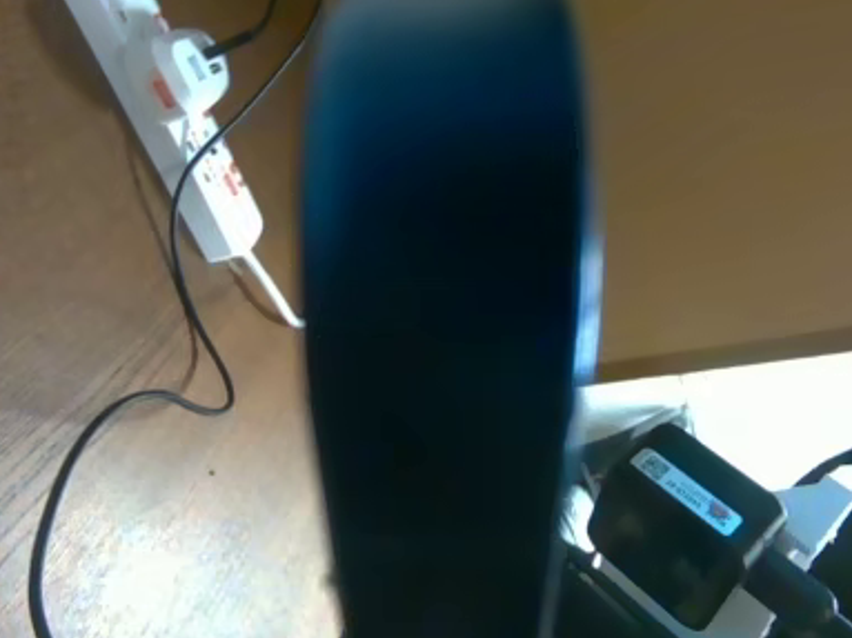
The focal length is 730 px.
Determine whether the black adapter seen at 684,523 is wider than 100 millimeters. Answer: no
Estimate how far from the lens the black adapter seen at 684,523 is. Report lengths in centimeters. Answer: approximately 18.9 centimeters
